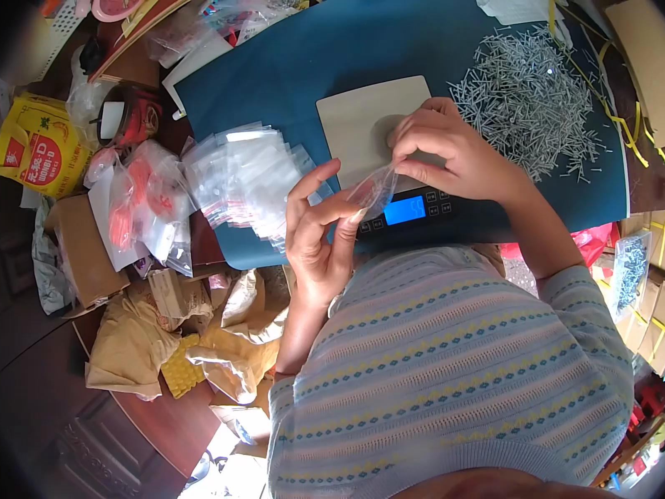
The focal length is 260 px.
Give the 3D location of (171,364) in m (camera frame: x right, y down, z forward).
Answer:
(-0.749, 0.527, 0.922)

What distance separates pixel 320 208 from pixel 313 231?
19mm

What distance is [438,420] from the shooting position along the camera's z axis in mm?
145

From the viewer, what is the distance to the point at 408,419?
0.16 meters

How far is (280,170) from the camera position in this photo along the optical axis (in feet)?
1.26

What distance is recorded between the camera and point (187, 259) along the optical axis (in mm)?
447

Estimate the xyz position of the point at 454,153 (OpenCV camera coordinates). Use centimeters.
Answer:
(9.9, -7.9, 18.2)

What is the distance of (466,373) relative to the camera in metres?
0.16

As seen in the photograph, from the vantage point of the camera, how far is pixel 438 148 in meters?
0.18

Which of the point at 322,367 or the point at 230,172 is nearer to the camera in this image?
the point at 322,367

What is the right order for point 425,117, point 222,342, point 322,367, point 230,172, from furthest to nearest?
point 222,342
point 230,172
point 322,367
point 425,117

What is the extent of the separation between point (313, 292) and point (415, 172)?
14.9 centimetres

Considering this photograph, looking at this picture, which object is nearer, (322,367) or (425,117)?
(425,117)

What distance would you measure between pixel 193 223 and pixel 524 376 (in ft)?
1.78

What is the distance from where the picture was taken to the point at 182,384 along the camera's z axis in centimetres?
96.2

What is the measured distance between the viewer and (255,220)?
0.41 m

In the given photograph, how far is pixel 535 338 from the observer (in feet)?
0.49

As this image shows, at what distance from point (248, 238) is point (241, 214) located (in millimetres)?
45

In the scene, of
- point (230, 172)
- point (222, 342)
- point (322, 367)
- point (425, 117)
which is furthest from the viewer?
point (222, 342)

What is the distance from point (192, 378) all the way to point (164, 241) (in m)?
1.02

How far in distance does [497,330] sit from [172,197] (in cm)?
51.5

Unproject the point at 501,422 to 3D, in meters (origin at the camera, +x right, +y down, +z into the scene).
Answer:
(0.116, 0.122, 0.119)
